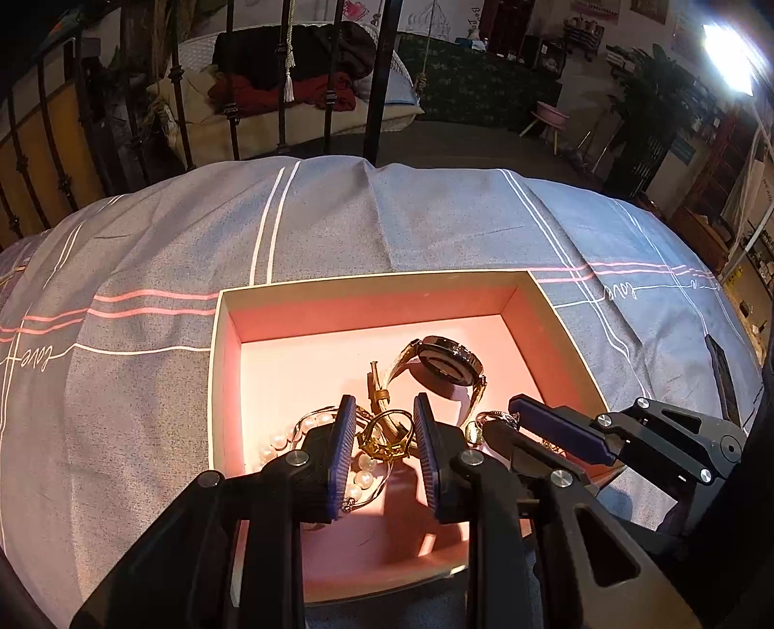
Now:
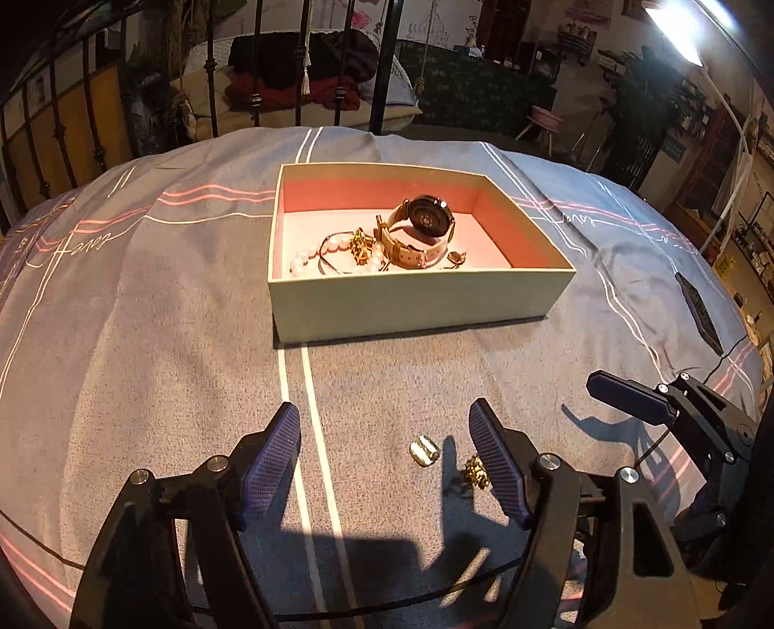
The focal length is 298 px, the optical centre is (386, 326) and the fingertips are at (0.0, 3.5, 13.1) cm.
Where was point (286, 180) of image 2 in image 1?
[232, 308]
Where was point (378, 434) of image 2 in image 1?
out of view
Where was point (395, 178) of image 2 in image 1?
[399, 289]
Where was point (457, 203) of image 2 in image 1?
[484, 306]
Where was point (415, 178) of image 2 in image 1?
[428, 286]
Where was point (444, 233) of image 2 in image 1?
[468, 385]
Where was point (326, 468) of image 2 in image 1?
out of view
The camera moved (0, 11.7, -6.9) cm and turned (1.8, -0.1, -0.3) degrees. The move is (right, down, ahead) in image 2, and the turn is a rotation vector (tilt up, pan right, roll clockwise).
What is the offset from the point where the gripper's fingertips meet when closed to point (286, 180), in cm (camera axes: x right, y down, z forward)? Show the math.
In image 1: (232, 308)
Lens distortion: too large to triangulate
Depth ≈ 22.0 cm
Right of the camera ≈ -8.5 cm
Down from the camera ≈ -12.3 cm
Offset = (right, down, depth) - fingertips = (-8.5, -12.3, 22.0) - (0.0, 3.5, 13.1) = (-8.5, -15.8, 8.9) cm
Is that point where the fingertips would close? no
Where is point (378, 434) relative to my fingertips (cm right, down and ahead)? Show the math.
In image 1: out of view, so can't triangulate
Depth ≈ 13.7 cm
Right of the camera ≈ -0.4 cm
Down from the camera ≈ 5.2 cm
Offset = (right, down, depth) - fingertips = (-0.4, 5.2, 13.7) - (0.0, 3.5, 13.1) = (-0.4, 1.7, 0.6) cm
Is that point where the fingertips would close? no
